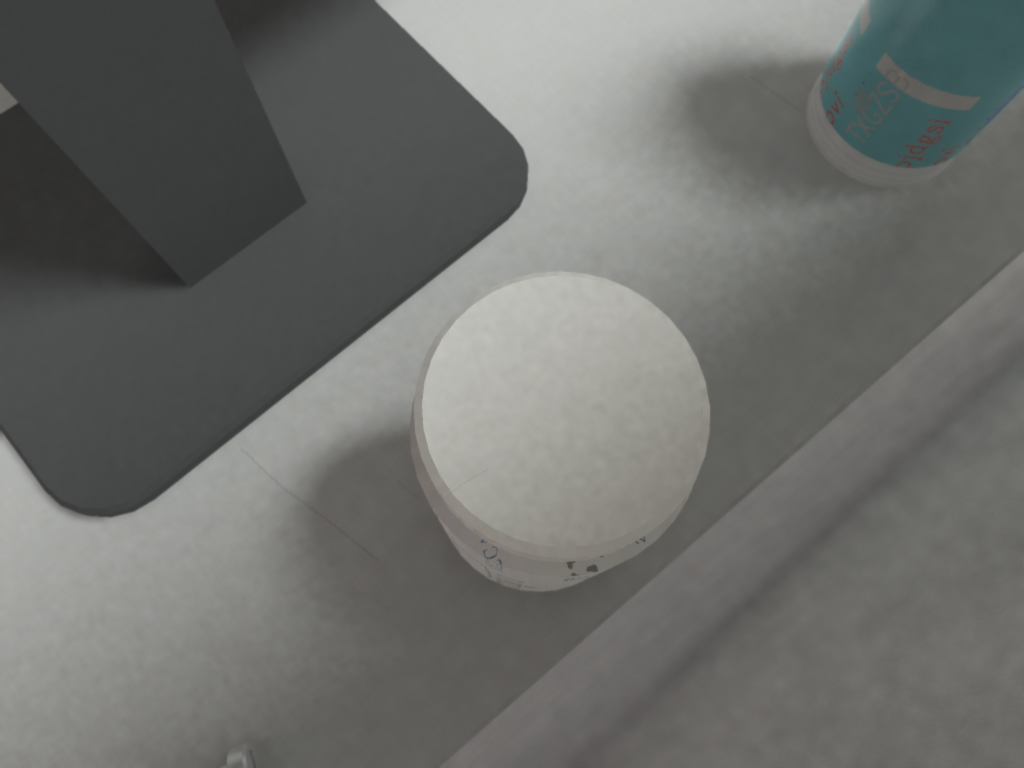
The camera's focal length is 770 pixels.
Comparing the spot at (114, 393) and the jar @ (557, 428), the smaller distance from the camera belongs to the jar @ (557, 428).
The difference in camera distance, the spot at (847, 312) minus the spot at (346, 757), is 0.050 m.
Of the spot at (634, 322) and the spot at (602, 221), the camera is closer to the spot at (634, 322).
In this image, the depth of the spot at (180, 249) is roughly 0.271 m.
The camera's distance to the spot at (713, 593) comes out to 0.364 m.
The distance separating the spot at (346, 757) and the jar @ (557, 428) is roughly 0.159 m.
